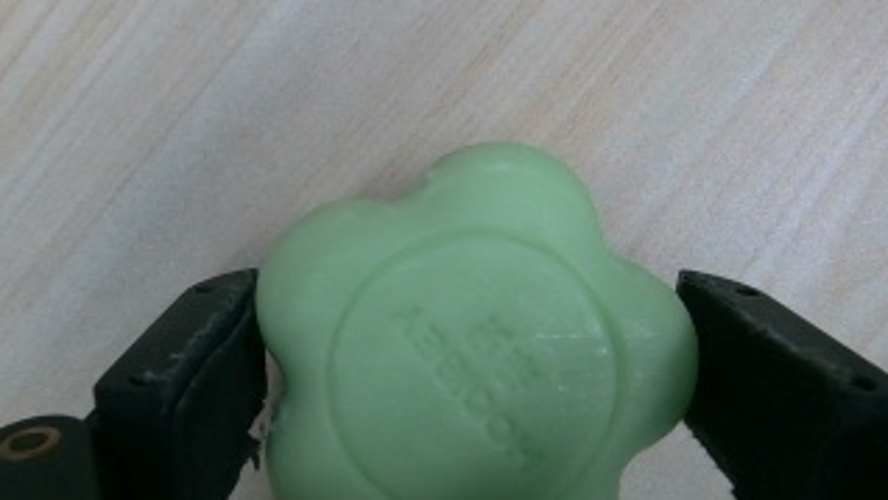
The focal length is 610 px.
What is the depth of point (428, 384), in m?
0.068
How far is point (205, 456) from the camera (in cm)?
7.2
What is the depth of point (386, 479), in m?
0.080
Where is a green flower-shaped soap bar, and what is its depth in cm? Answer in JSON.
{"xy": [484, 347], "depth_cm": 6.8}
